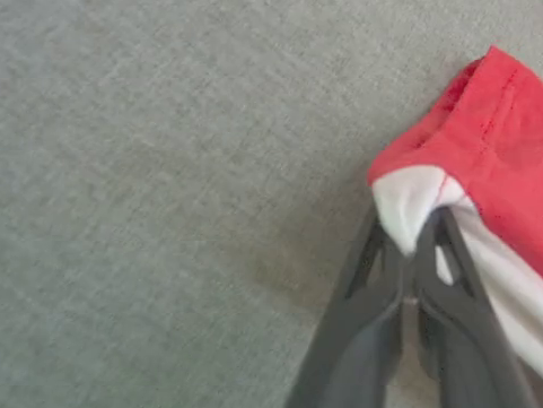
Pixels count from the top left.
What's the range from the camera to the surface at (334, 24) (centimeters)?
Looks like 19.3cm.
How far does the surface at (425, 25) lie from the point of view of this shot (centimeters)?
Its depth is about 21.6cm.
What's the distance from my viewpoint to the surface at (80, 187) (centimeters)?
Approximately 14.0cm.
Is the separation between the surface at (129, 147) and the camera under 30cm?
yes
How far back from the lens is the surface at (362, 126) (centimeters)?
Looks like 18.2cm.
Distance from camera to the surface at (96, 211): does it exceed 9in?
no
